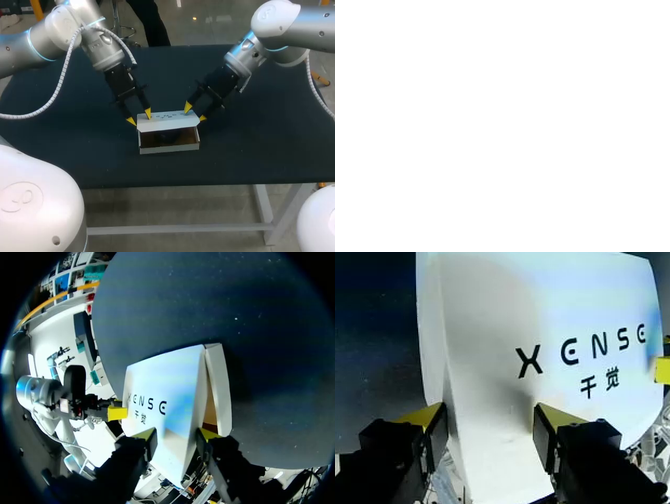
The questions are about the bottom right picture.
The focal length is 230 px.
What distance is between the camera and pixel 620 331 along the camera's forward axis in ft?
0.522

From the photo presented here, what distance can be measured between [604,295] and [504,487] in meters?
0.146

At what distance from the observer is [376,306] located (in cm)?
12.9

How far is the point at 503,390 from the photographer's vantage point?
122mm

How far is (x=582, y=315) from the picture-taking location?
138 mm

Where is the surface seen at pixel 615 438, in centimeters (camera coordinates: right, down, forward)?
(4.4, 2.6, 8.1)

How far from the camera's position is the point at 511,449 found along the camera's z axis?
0.130m

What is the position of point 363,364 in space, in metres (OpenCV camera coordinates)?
(-0.107, -0.006, 0.154)

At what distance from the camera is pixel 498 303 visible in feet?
0.367

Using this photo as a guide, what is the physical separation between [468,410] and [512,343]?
4.2cm

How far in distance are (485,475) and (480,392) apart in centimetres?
5.1

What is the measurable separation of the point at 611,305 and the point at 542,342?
0.070 m

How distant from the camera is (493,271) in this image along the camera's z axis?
10.7 centimetres

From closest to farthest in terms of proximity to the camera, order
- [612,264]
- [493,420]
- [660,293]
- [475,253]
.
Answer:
[475,253], [493,420], [612,264], [660,293]

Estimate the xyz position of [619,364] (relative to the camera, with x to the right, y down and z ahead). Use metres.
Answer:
(0.092, -0.007, 0.164)

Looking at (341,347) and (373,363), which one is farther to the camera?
(373,363)

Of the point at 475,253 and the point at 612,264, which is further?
the point at 612,264

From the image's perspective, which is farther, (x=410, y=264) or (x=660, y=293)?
(x=660, y=293)

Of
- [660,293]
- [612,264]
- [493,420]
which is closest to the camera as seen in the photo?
[493,420]

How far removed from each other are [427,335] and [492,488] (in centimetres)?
10.2

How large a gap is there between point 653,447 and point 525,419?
1854mm

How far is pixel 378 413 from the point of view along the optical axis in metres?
0.196

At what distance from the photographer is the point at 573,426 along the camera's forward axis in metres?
0.093
